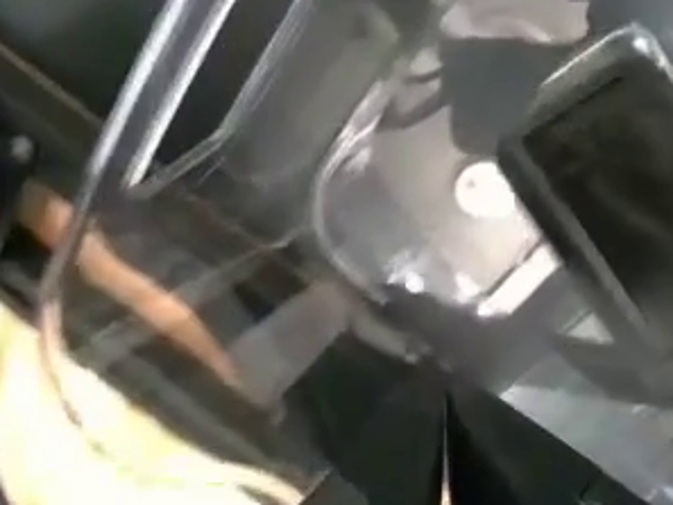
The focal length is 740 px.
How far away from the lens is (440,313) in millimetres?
233

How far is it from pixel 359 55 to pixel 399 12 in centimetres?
1.7

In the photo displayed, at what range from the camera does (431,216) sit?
0.733 feet

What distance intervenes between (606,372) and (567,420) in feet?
0.070

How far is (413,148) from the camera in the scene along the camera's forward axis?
218mm

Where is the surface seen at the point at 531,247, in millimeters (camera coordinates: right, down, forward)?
(58, -1, 216)

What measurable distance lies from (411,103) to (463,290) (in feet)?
0.196

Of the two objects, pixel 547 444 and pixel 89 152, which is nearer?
pixel 547 444

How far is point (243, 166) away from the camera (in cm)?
24.1

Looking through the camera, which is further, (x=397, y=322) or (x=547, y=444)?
(x=397, y=322)

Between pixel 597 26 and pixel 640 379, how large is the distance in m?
0.105

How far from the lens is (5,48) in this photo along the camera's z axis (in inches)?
10.01

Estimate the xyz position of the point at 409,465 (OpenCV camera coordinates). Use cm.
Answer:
(0.7, 2.2, 7.4)

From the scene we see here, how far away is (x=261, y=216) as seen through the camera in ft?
0.801

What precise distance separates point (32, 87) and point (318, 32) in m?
0.100

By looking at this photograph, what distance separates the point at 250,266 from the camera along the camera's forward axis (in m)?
0.237

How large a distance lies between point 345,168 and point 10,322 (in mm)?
145

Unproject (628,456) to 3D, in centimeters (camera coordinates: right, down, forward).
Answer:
(9.4, 6.5, 22.8)

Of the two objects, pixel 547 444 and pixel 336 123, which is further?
pixel 336 123

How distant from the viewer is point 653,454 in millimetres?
225

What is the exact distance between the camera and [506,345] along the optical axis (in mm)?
229
